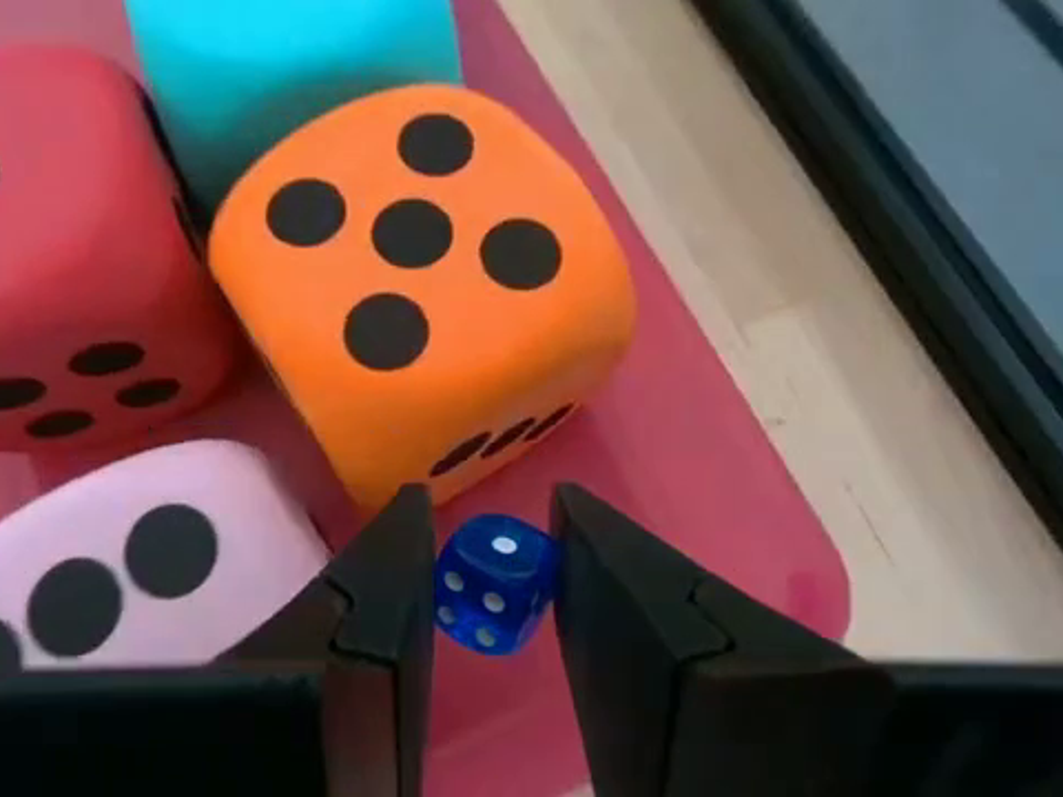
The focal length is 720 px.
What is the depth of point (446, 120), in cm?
16.6
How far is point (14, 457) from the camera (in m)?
0.224
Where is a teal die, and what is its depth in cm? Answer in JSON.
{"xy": [286, 65], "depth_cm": 16.9}
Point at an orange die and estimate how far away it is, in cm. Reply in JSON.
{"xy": [421, 280], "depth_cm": 15.1}
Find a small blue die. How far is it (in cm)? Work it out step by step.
Position in the image: (494, 585)
Edge pixels: (492, 654), (499, 515)
Size in the image = √((499 - 492)² + (654 - 515)²) = 139 px
True size ≈ 2.0 cm
Depth = focal length × true size / size in the image = 720 × 2.0 / 139 = 10.4 cm
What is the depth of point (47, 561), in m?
0.133
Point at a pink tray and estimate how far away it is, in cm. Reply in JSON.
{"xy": [696, 499], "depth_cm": 21.1}
